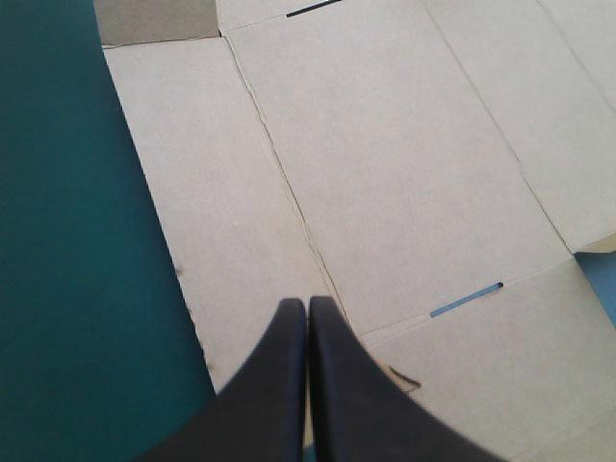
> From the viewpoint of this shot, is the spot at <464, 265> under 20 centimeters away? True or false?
false
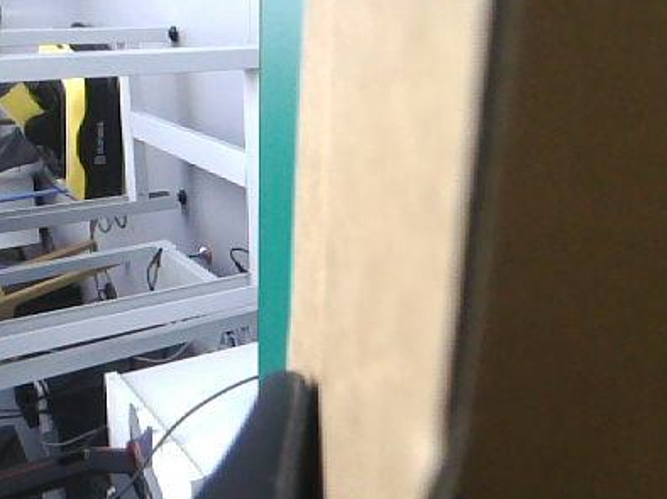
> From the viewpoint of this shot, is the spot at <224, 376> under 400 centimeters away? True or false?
true
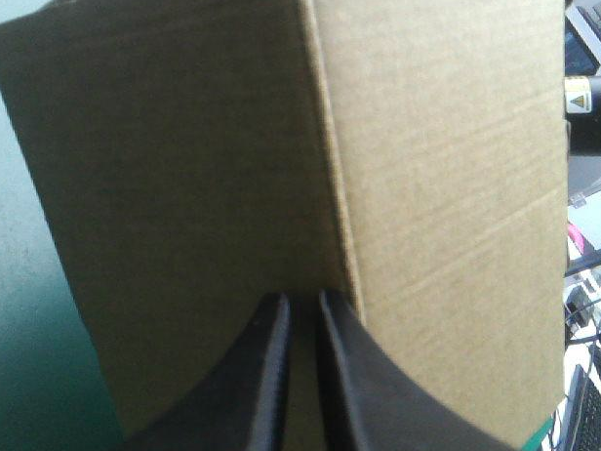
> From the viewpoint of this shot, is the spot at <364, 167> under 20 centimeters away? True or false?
true
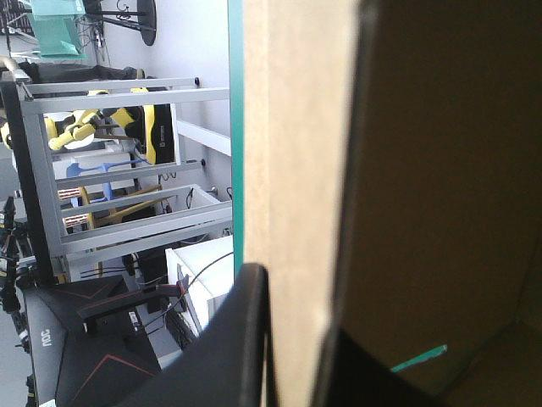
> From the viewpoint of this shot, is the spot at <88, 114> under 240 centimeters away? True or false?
false
